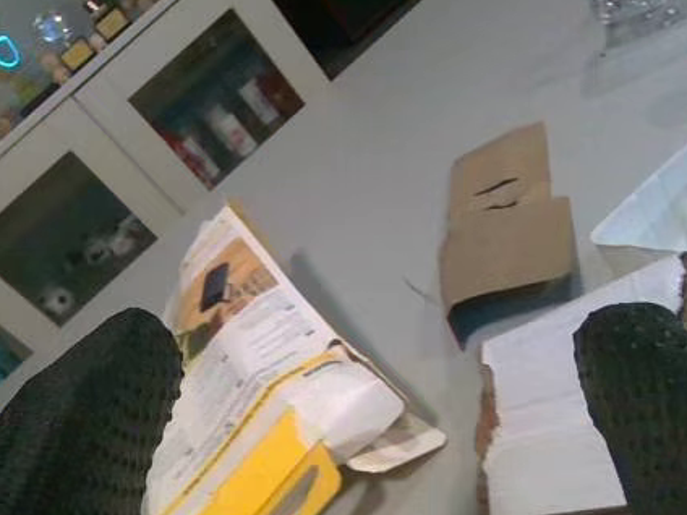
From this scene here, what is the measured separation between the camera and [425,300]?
0.964 feet

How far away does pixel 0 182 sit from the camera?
3.301 feet

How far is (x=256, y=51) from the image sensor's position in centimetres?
112.1

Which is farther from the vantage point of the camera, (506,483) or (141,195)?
(141,195)

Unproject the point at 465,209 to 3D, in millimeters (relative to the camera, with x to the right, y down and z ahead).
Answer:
(59, -23, 320)

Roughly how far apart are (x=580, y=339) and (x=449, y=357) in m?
0.156

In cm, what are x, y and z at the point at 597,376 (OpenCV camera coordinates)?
(3.7, 1.7, 9.5)

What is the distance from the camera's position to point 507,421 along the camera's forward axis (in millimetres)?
191

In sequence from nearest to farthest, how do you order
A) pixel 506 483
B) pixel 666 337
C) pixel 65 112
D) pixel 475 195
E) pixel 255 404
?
pixel 666 337
pixel 506 483
pixel 255 404
pixel 475 195
pixel 65 112

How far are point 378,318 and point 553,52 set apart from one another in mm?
210

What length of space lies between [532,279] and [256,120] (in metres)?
0.998

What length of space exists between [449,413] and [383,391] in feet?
0.104

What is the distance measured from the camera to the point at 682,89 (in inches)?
11.51

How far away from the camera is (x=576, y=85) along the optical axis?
1.169ft

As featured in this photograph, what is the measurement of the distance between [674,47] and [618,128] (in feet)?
0.195

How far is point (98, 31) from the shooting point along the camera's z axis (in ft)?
4.053

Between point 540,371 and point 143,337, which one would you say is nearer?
point 143,337

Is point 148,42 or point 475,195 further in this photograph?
point 148,42

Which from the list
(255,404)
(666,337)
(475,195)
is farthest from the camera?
(475,195)

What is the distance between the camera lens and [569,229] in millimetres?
258

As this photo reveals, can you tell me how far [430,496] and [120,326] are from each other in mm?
150

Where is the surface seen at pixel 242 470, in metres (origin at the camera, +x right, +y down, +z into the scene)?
(-0.035, 0.074, 0.222)

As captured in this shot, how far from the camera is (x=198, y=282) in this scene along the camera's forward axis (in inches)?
12.46
